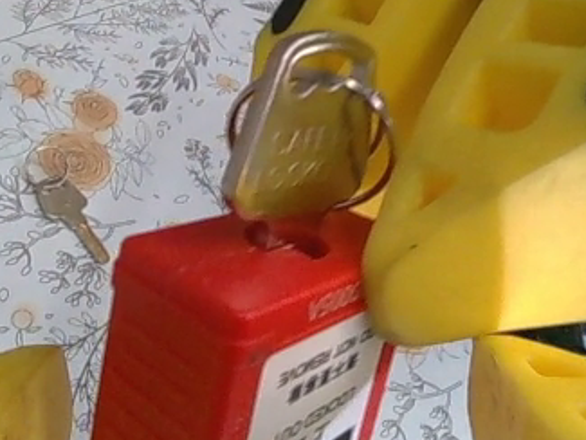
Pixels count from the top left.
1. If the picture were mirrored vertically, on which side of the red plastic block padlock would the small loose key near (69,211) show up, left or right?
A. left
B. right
A
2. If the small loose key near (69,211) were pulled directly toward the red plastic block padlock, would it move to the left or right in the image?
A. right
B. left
A
